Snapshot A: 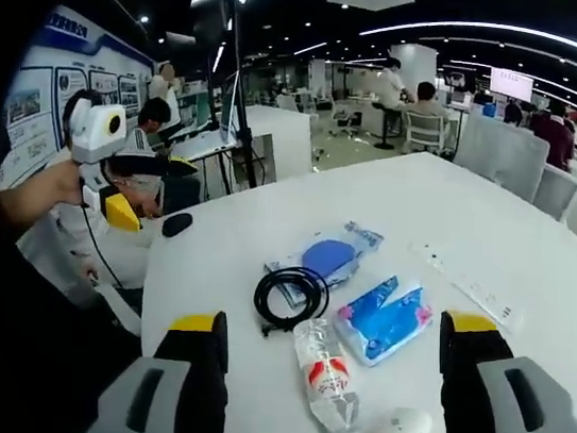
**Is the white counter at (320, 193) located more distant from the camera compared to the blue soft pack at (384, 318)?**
yes

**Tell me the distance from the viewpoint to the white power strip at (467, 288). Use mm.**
306 millimeters

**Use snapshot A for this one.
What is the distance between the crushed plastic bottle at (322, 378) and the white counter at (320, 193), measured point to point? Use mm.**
526 millimeters

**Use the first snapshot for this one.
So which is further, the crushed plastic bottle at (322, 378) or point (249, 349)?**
point (249, 349)

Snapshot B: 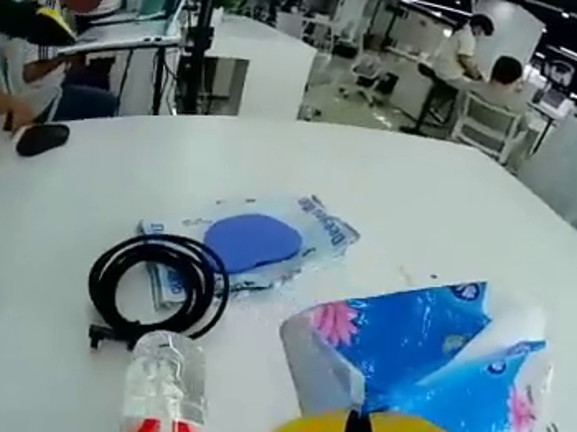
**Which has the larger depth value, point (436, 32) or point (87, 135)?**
point (436, 32)

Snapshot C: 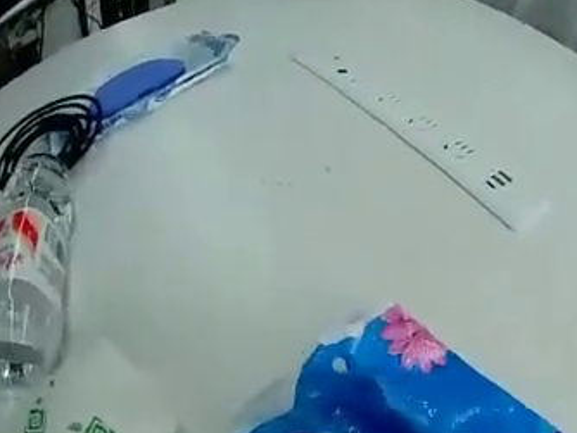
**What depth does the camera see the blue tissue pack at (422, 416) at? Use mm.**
113 millimeters

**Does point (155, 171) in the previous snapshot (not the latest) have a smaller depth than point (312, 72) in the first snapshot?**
yes

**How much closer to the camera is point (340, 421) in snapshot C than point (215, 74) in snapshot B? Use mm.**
2219 millimeters

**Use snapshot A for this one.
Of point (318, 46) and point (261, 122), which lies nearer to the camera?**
point (261, 122)

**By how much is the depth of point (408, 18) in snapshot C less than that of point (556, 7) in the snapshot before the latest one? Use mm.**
2827 millimeters

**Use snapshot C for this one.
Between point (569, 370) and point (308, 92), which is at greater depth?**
point (308, 92)

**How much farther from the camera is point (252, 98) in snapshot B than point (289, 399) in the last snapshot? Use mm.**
1974 millimeters

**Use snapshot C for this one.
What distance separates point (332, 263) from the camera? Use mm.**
205 millimeters

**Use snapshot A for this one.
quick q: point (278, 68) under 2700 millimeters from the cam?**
no

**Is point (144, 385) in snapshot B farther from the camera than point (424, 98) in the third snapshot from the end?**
no

